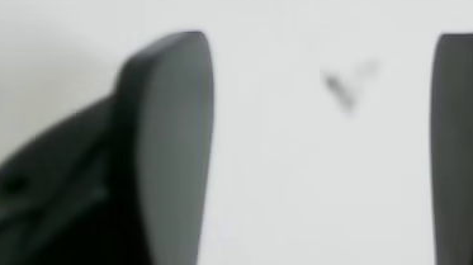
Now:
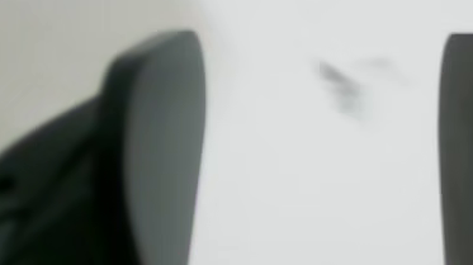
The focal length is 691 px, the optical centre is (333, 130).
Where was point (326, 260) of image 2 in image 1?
[344, 226]
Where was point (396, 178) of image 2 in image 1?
[389, 152]
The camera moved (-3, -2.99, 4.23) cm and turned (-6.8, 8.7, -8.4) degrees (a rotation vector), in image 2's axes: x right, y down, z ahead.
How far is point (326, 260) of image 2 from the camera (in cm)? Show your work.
Same point in image 1: (344, 226)
Lens distortion: small
Without the rotation = (344, 226) rotated by (6.8, -8.7, 8.4) degrees = (231, 137)
Parallax in y = 137 - 260 = -123 px
Pixels from centre = 137 - 130 = 7 px
Depth = (focal length × move down - pixels from centre × move ahead) / parallax = (691 × (-2.99) - 7 × 4.23) / (-123) = (-2066.09 - 29.61) / (-123) = -2095.7 / (-123) = 17.0 cm
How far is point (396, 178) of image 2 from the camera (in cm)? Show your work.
Same point in image 1: (389, 152)
Lens distortion: small
Without the rotation = (389, 152) rotated by (6.8, -8.7, 8.4) degrees = (286, 70)
Parallax in x = 286 - 396 = -110 px
Pixels from centre = 286 - 333 = -47 px
Depth = (focal length × move right - pixels from centre × move ahead) / parallax = (691 × (-3) - (-47) × 4.23) / (-110) = (-2073 - (-198.81)) / (-110) = -1874.19 / (-110) = 17.0 cm
